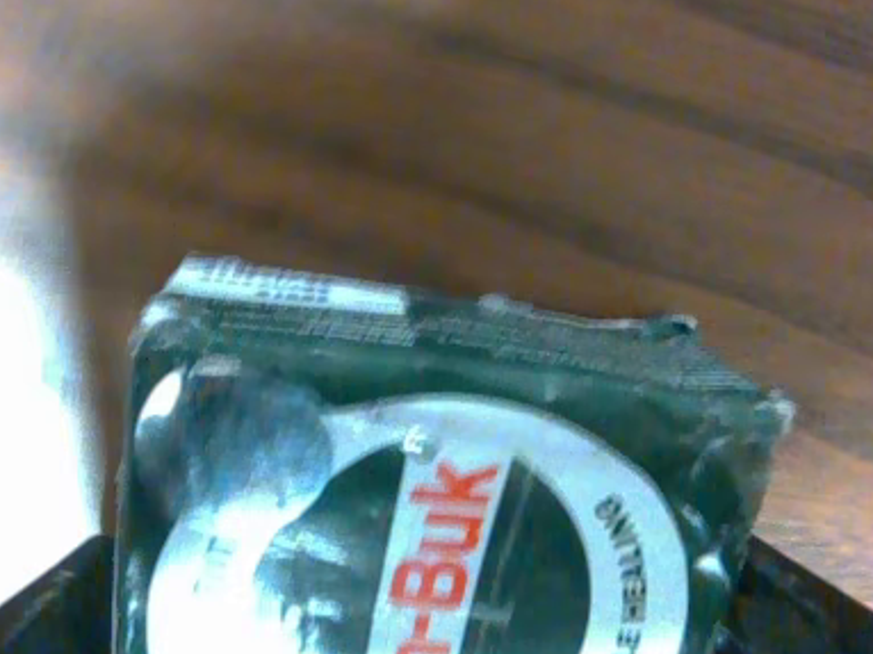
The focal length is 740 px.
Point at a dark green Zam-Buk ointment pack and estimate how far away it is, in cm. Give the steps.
Position in the image: (445, 479)
Opposite edges: (119, 488), (743, 548)
Span in the image = √((743 − 119)² + (548 − 488)²) = 627 px
Physical span ≈ 6.3 cm
Depth = focal length × physical span / span in the image = 740 × 6.3 / 627 = 7.4 cm
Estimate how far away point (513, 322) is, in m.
0.084
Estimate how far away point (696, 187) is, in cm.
8.7
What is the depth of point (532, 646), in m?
0.076
